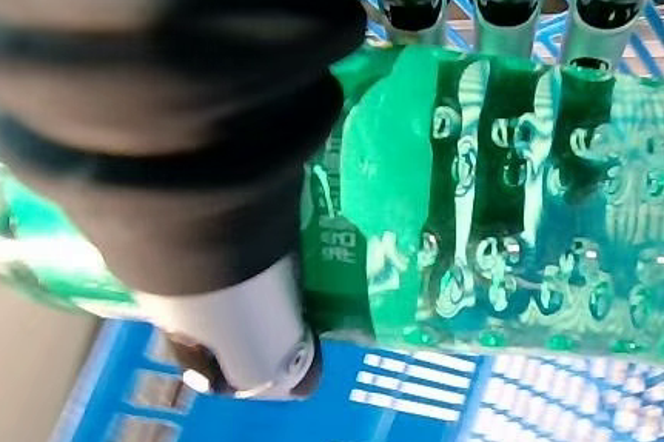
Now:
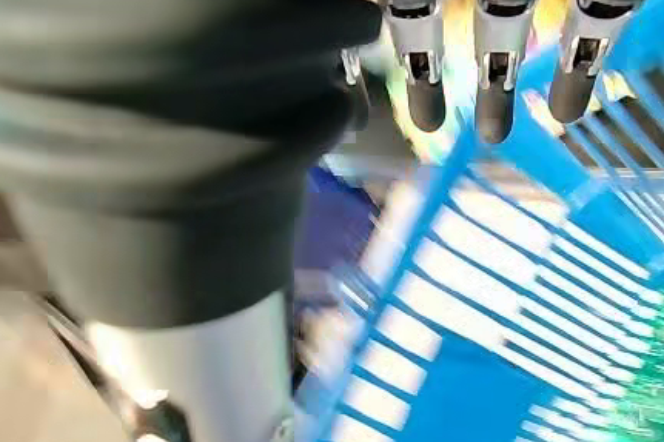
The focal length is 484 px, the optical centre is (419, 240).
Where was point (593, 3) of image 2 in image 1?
on the gripper
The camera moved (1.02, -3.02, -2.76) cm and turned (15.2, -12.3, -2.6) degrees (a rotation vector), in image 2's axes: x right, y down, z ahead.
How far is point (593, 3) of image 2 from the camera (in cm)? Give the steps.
Match in image 1: it moves with the camera, so can't triangulate
Estimated depth ~ 11.5 cm
